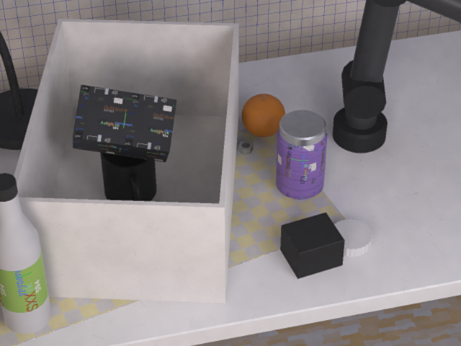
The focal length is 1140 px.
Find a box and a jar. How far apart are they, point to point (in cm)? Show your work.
Box: at (124, 123), depth ≈ 149.6 cm
Jar: at (301, 154), depth ≈ 154.0 cm
Difference across the image ≈ 23.9 cm
Depth difference = 154.0 - 149.6 = 4.4 cm
Distance = √(difference across the image² + depth difference²) = √(23.9² + 4.4²) = 24.3 cm
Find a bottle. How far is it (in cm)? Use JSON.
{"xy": [20, 265], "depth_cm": 134.4}
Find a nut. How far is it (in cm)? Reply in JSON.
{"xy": [245, 147], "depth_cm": 168.7}
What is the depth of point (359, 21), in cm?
203.4
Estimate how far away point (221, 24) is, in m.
1.626
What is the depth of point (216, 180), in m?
1.630
